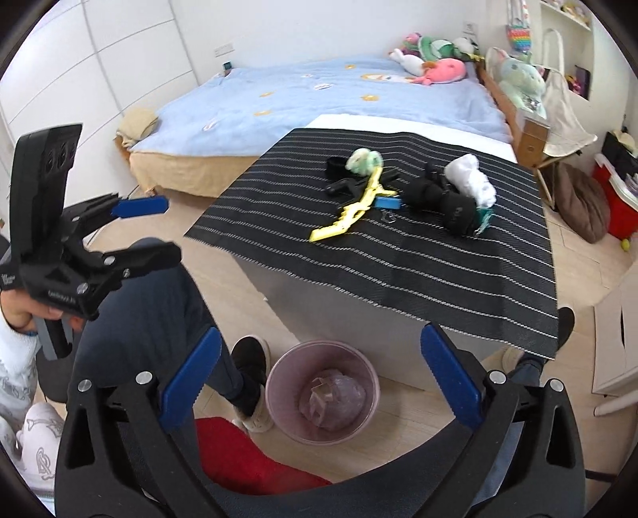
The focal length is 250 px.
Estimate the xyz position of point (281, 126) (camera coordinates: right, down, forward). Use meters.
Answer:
(-0.103, -0.369, 0.612)

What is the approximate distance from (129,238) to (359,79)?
60.84 inches

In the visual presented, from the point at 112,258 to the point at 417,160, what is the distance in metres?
0.344

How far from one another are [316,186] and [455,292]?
202 mm

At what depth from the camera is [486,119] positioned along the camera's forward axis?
0.409 meters

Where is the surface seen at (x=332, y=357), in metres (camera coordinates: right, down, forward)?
(0.030, 0.219, 0.512)

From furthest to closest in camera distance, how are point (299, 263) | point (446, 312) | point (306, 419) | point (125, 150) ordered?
point (125, 150) → point (306, 419) → point (299, 263) → point (446, 312)

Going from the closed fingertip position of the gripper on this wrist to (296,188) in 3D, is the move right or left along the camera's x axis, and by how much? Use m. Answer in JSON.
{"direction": "left", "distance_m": 0.029}

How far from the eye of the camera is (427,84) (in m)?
0.784

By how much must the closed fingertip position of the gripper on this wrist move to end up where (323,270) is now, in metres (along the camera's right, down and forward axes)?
(0.004, -0.026, 0.086)

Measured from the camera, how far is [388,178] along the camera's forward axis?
25.3 centimetres

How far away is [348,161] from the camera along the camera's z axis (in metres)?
0.276

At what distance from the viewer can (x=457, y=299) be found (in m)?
0.175

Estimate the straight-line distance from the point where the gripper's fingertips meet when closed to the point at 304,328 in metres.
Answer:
0.391

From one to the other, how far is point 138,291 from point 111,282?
0.189m

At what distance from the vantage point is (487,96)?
0.535 m

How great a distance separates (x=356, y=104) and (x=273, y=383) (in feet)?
2.507

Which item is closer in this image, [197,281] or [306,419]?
[306,419]

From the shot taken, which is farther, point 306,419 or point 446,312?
point 306,419

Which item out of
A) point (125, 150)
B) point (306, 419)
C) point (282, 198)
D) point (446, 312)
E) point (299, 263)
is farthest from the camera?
point (125, 150)

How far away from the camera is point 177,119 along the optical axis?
1028 mm

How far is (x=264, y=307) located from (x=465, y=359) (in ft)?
2.397

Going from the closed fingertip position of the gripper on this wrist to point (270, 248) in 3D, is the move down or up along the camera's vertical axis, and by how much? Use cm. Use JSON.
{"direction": "up", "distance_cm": 4.7}

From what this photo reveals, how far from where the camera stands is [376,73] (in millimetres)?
955

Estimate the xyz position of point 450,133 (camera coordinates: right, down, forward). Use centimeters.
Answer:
(22.8, -21.7, 34.2)

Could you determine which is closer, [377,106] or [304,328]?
[304,328]

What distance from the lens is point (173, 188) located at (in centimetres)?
107.4
